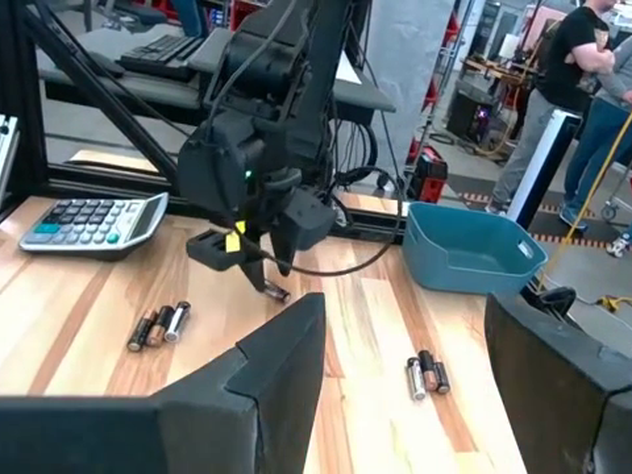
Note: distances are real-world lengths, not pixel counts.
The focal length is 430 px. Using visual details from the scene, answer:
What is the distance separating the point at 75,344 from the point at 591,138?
3600mm

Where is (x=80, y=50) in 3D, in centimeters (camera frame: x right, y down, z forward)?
(-29.0, -23.2, 56.5)

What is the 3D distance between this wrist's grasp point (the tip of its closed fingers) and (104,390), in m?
0.361

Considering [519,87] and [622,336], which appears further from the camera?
[519,87]

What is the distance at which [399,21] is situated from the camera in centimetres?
202.7

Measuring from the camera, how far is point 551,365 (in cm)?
7.0

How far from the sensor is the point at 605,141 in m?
2.998

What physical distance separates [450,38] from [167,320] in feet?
7.329

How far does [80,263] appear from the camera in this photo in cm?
52.0

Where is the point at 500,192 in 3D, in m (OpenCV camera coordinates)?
(1.428, -0.340, 3.143)

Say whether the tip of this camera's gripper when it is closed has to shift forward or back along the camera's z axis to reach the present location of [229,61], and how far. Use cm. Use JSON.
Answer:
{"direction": "forward", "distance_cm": 27.8}

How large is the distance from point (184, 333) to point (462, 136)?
491.9cm

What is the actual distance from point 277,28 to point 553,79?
262.0cm

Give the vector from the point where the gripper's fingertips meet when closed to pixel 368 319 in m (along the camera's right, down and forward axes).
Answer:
(0.043, 0.084, 0.422)

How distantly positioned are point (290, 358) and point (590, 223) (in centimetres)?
404.7

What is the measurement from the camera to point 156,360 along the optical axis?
16.60 inches

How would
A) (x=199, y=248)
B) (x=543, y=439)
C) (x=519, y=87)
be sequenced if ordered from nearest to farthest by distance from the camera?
(x=543, y=439) → (x=199, y=248) → (x=519, y=87)

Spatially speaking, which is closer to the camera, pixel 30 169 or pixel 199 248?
pixel 199 248

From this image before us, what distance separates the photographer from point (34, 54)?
0.545 meters

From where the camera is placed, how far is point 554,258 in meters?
2.727

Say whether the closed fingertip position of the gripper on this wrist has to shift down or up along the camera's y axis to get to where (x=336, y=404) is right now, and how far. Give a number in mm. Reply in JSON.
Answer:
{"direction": "down", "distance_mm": 143}

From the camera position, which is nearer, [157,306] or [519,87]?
[157,306]

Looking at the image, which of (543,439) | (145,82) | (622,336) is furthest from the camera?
(622,336)

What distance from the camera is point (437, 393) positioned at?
44.4cm

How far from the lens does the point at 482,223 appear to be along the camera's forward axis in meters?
0.699

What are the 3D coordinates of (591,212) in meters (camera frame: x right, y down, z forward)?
(2.434, -0.216, 3.494)

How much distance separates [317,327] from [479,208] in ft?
10.905
